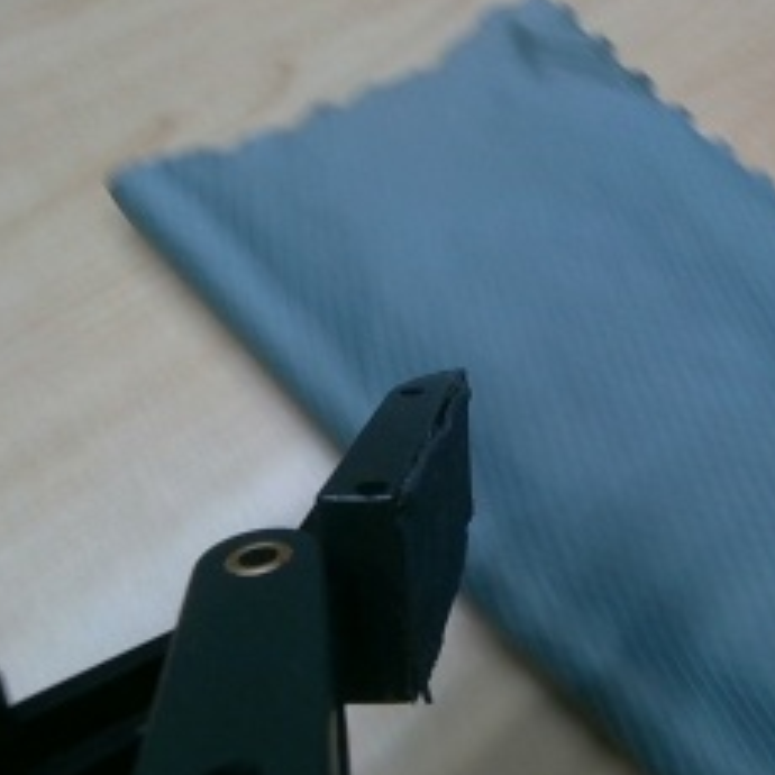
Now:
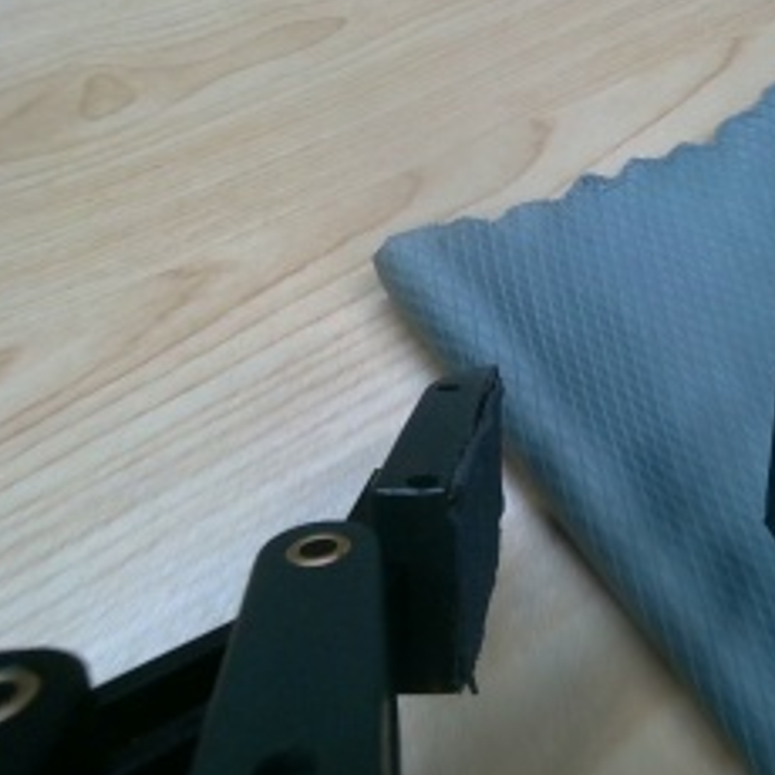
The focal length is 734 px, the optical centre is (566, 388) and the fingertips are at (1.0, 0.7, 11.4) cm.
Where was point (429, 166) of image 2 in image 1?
[181, 114]
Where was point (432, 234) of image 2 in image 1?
[164, 163]
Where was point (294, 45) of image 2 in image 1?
[56, 16]
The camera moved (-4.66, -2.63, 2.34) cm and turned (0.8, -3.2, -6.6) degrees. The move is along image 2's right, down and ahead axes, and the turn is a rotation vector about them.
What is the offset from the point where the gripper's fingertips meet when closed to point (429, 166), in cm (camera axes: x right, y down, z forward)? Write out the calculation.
Same point in image 1: (181, 114)
Lens distortion: small
With the camera's turn undone = (181, 114) rotated by (-0.8, 3.2, 6.6) degrees = (266, 94)
Shift in x = 266 - 429 = -163 px
Pixels from centre = 266 - 566 = -300 px
Depth = (focal length × move right - pixels from centre × move ahead) / shift = (734 × (-4.66) - (-300) × 2.34) / (-163) = (-3420.44 - (-702)) / (-163) = -2718.44 / (-163) = 16.7 cm
Right of the camera = (x - centre x) × depth / focal length = (429 - 566) × 16.7 / 734 = -3.1 cm
Down from the camera = (y - centre y) × depth / focal length = (166 - 388) × 16.7 / 734 = -5.1 cm
Offset = (right, down, depth) - fingertips = (-3.1, -5.1, 16.7) - (1.0, 0.7, 11.4) = (-4.1, -5.8, 5.3) cm
Would closing now pinch that exact spot? no
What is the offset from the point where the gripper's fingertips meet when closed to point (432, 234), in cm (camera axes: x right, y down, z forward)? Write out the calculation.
Same point in image 1: (164, 163)
Lens distortion: small
With the camera's turn undone = (164, 163) rotated by (-0.8, 3.2, 6.6) degrees = (244, 139)
Shift in x = 244 - 432 = -188 px
Pixels from centre = 244 - 566 = -322 px
Depth = (focal length × move right - pixels from centre × move ahead) / shift = (734 × (-4.66) - (-322) × 2.34) / (-188) = (-3420.44 - (-753.48)) / (-188) = -2666.96 / (-188) = 14.2 cm
Right of the camera = (x - centre x) × depth / focal length = (432 - 566) × 14.2 / 734 = -2.6 cm
Down from the camera = (y - centre y) × depth / focal length = (234 - 388) × 14.2 / 734 = -3.0 cm
Offset = (right, down, depth) - fingertips = (-2.6, -3.0, 14.2) - (1.0, 0.7, 11.4) = (-3.6, -3.7, 2.8) cm
Would closing now pinch that exact spot? no
